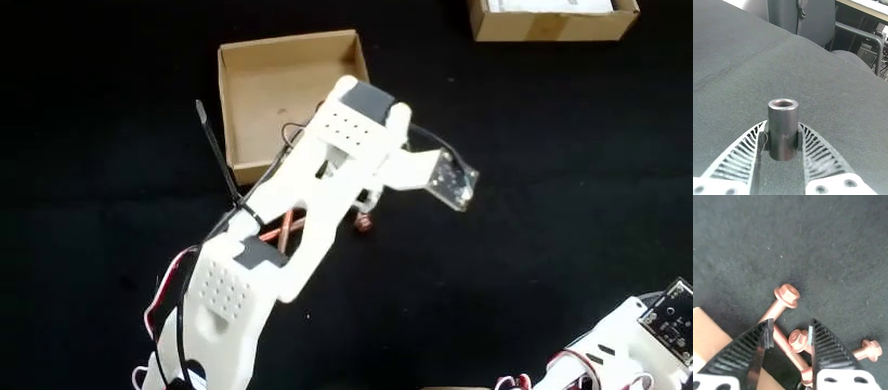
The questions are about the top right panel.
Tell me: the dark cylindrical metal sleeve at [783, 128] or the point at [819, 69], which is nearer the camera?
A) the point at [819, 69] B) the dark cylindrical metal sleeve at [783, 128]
B
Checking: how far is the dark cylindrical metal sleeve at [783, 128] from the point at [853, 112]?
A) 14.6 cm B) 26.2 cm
B
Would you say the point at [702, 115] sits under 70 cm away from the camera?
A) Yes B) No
A
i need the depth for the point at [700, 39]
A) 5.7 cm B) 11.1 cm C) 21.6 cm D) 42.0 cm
D
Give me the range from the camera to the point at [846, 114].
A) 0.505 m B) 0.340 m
B
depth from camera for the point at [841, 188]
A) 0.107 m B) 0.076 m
B
